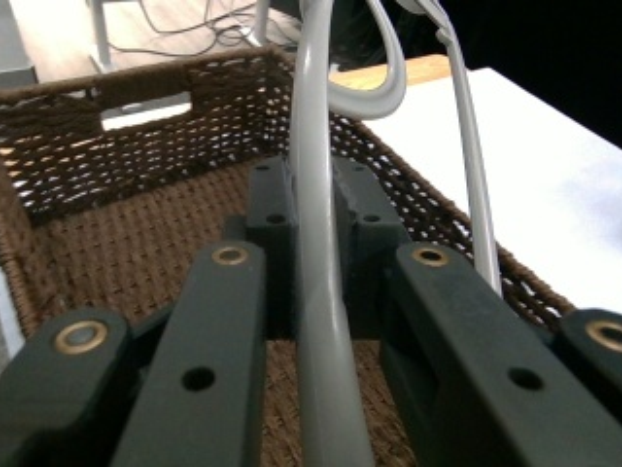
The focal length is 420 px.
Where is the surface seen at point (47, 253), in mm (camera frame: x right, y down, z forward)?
(-217, 17, 331)

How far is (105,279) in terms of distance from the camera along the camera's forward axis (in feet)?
1.076

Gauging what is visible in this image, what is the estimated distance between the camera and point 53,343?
2.34 inches

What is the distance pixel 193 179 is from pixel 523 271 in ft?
1.003

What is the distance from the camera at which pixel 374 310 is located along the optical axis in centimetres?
9.5

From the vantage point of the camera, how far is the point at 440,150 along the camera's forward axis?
55.8cm

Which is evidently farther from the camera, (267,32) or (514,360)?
(267,32)

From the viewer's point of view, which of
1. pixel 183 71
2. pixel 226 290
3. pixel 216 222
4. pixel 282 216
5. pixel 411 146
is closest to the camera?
pixel 226 290

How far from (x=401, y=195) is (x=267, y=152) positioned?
197 millimetres

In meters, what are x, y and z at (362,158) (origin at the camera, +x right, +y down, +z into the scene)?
(0.041, -0.062, 0.351)

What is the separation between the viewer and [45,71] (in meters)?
1.560

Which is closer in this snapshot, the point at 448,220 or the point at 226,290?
the point at 226,290

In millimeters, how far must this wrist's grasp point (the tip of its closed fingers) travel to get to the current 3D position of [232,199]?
321

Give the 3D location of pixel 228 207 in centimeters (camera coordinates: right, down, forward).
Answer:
(-8.2, -2.6, 41.1)

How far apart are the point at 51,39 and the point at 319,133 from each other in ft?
6.983

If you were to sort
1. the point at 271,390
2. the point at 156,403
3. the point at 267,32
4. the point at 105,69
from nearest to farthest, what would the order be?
1. the point at 156,403
2. the point at 271,390
3. the point at 105,69
4. the point at 267,32

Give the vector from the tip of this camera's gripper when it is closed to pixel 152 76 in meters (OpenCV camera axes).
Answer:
(-0.130, -0.126, 0.235)

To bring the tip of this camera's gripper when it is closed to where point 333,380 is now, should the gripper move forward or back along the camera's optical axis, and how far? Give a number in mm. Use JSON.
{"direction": "back", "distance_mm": 30}

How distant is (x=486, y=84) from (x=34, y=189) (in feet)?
2.276

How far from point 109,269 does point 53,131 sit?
4.65 inches

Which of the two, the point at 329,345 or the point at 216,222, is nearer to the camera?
the point at 329,345

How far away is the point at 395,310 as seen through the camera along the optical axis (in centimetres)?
8.5

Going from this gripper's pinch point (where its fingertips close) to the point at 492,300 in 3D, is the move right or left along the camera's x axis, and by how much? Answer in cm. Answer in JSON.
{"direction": "right", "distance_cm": 3.3}

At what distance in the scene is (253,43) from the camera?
2.161m

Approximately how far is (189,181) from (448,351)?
1.287 ft

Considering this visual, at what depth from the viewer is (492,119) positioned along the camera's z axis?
64.8cm

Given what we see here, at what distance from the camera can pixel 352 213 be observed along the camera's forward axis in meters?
0.094
